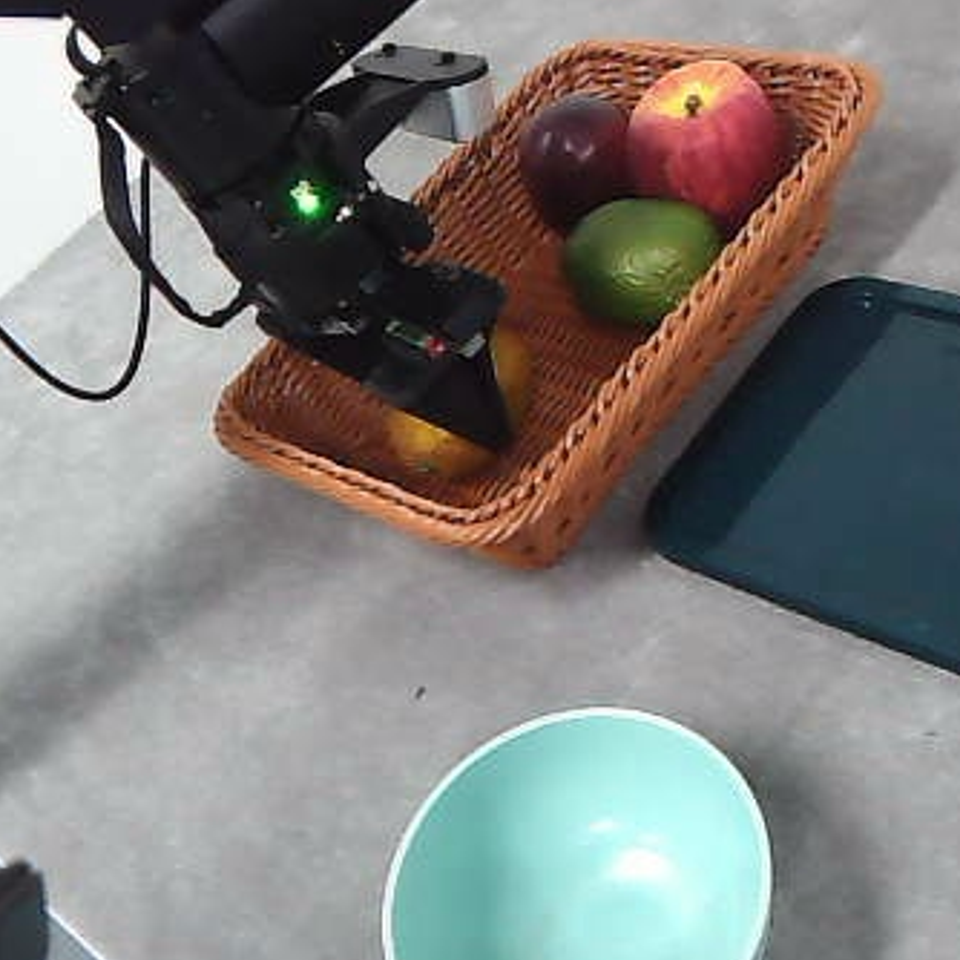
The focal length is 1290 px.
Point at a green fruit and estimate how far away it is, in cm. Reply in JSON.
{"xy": [642, 254], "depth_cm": 54.5}
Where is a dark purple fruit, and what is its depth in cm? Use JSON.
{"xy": [576, 159], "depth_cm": 59.4}
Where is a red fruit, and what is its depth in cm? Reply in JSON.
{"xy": [705, 130], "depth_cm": 55.1}
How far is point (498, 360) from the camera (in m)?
0.538
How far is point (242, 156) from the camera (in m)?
0.427
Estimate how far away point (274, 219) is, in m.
0.443
